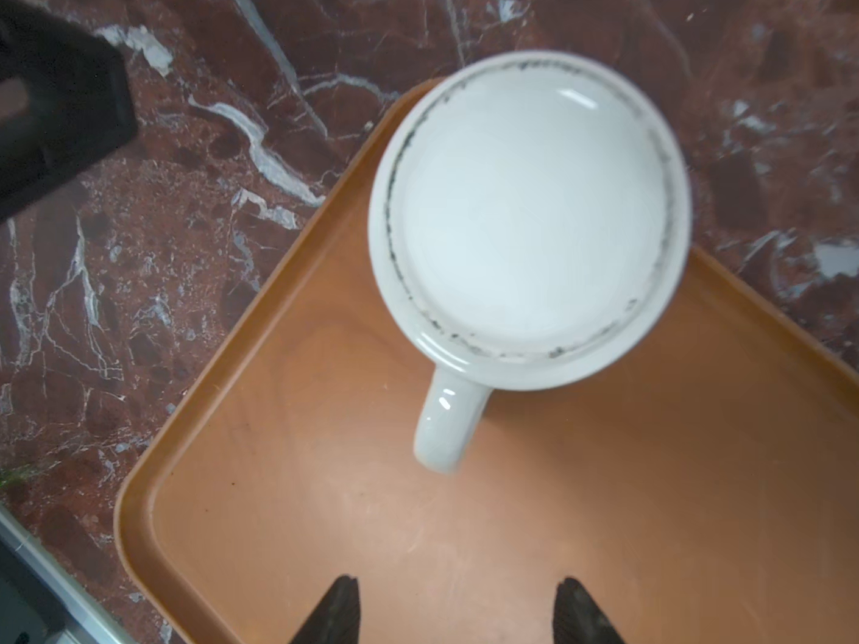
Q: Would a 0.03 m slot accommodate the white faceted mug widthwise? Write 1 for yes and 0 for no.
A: 0
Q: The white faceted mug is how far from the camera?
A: 0.102 m
